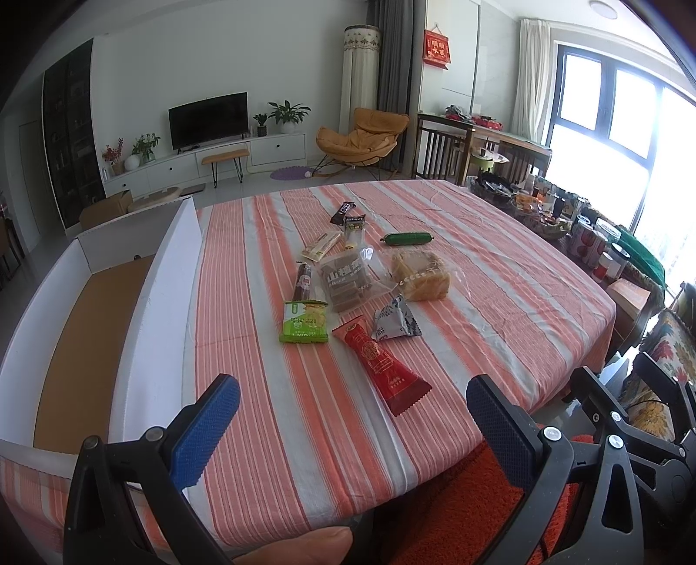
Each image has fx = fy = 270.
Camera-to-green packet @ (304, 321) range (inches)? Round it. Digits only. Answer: 12
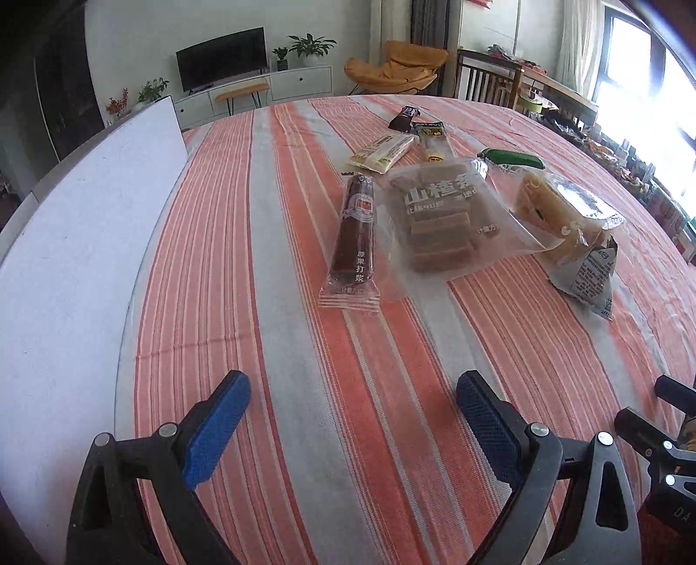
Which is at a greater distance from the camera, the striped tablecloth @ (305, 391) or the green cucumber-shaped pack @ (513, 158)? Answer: green cucumber-shaped pack
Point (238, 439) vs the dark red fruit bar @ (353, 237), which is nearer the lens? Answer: point (238, 439)
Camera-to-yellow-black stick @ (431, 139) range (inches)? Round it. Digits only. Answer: 10
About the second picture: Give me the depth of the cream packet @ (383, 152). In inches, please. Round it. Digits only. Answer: 9
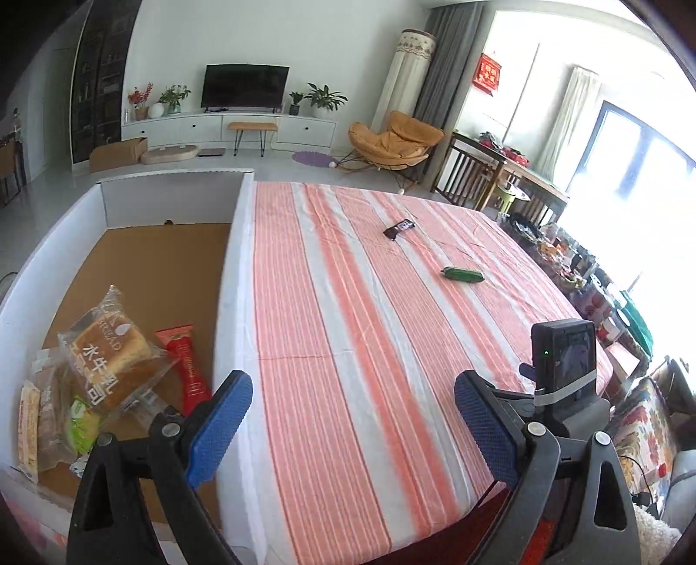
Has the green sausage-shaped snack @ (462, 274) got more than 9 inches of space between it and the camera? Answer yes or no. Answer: Yes
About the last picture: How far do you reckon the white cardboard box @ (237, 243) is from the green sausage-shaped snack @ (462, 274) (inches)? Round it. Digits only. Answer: 16
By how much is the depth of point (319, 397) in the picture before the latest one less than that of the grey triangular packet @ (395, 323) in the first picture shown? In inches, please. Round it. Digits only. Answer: 8
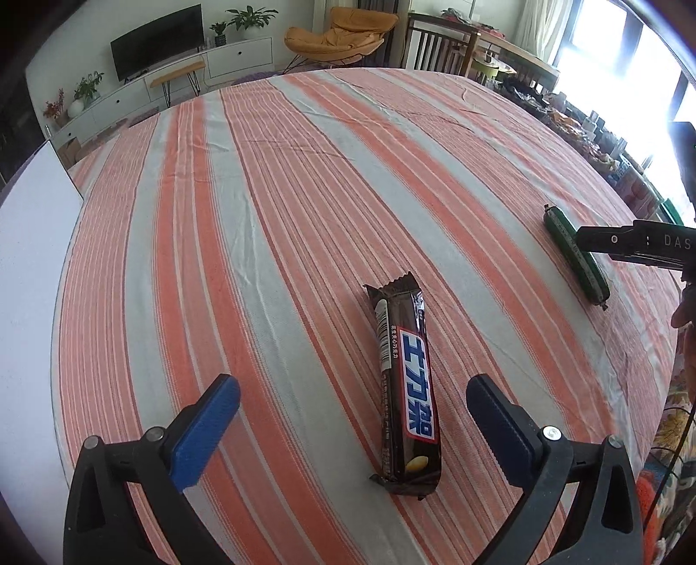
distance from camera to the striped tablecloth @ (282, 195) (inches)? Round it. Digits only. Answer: 7
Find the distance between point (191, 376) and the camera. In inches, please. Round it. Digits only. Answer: 5
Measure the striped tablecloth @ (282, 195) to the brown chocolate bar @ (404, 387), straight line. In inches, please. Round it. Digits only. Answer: 6
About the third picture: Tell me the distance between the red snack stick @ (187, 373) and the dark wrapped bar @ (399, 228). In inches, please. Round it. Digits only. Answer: 18
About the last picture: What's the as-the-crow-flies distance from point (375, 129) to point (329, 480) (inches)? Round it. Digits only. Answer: 11
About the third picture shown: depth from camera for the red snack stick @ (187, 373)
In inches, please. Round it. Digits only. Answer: 9
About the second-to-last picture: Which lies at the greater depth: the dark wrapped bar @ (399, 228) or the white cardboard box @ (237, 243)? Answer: dark wrapped bar
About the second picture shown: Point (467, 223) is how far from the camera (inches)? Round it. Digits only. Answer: 6
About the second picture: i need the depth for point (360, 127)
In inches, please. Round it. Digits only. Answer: 12
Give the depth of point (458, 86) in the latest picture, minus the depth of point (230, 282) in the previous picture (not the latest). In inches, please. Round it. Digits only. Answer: 8
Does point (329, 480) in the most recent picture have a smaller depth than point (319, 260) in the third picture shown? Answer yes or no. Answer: Yes
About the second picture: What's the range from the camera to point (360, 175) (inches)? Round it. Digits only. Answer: 7
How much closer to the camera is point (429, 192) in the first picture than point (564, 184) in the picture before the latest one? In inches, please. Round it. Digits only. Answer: 62
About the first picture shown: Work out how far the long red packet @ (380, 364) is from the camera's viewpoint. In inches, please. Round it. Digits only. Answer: 10
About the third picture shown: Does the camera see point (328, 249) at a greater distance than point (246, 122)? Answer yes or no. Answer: No
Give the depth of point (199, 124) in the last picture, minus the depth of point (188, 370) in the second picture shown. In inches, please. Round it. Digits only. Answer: 5
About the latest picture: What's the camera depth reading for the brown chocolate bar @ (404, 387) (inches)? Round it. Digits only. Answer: 4
